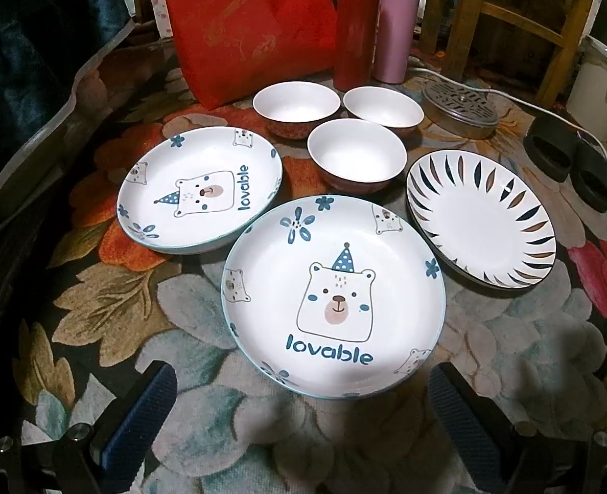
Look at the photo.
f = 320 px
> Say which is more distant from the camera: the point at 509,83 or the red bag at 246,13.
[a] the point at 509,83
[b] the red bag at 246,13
a
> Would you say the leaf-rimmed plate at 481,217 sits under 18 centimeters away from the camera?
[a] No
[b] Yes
a
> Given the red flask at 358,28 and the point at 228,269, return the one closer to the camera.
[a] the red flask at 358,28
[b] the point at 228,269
b
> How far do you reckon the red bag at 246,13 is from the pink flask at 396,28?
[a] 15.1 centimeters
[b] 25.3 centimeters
b
